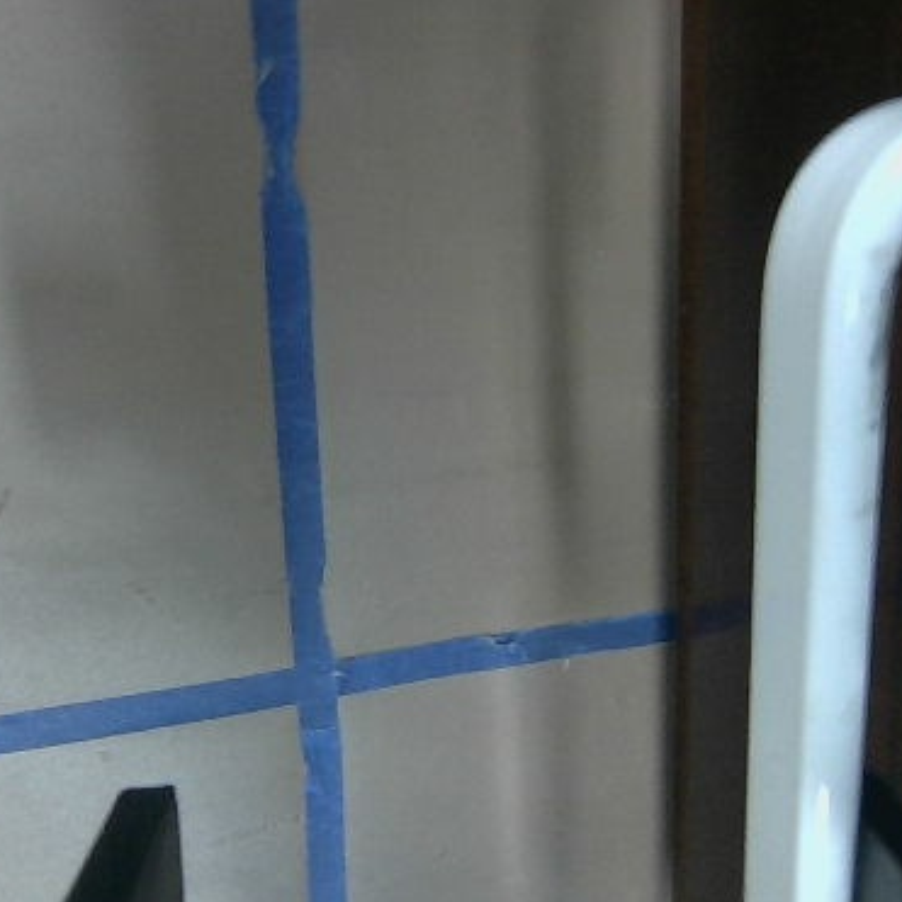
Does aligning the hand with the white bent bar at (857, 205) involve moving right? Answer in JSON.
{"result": true}
